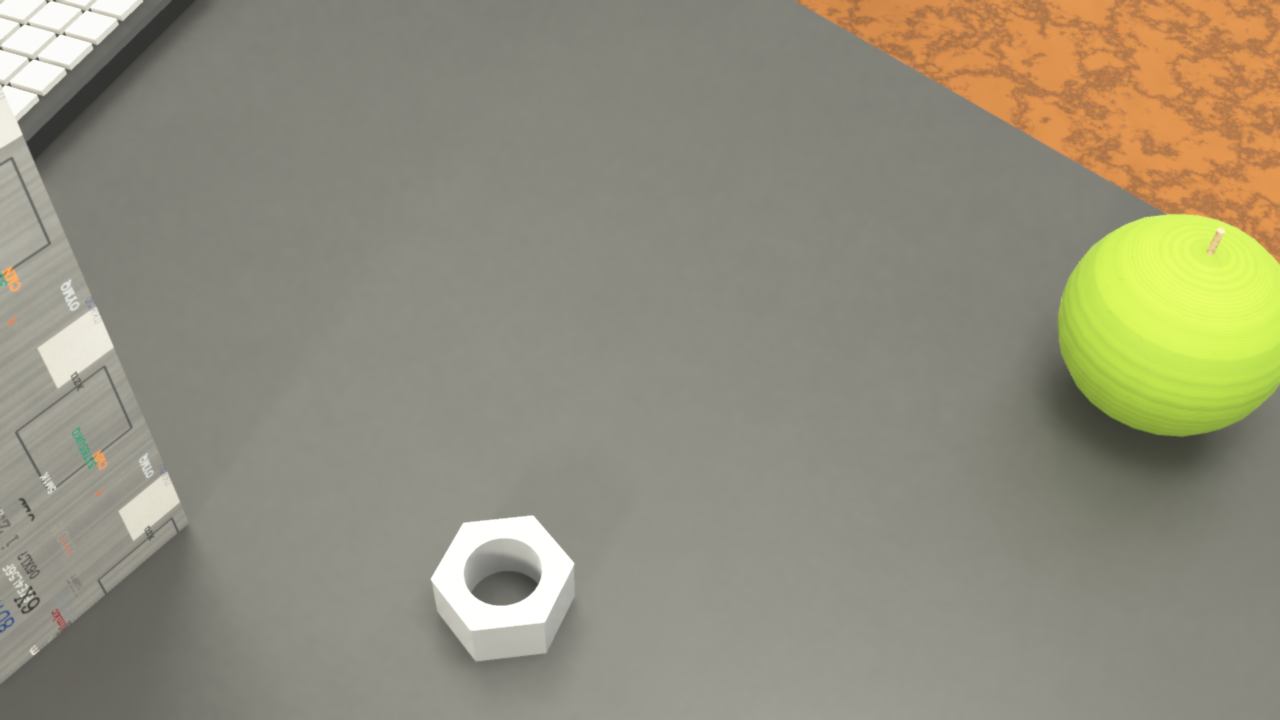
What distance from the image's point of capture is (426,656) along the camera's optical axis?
423 mm

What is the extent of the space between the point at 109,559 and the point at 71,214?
0.596 ft

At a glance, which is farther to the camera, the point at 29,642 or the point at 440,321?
the point at 440,321

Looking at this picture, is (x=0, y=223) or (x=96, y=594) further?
(x=96, y=594)

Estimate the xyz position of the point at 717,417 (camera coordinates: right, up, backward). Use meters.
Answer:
(0.028, -0.021, -0.486)

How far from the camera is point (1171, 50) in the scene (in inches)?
82.14

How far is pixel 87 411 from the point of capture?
1.266 ft

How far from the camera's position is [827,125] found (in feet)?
1.940

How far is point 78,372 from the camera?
1.232 ft

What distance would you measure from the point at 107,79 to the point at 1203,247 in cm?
45.4

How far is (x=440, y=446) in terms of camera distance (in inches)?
18.71

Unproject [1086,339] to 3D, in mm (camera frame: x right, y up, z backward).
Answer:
(152, 7, -457)

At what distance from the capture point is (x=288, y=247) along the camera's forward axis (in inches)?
21.11

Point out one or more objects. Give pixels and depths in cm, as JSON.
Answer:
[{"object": "nut", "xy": [498, 555], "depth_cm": 43.5}]

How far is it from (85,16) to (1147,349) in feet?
1.540

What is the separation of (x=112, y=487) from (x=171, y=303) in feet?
0.402

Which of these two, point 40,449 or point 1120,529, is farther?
point 1120,529

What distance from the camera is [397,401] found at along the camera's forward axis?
48.8 centimetres
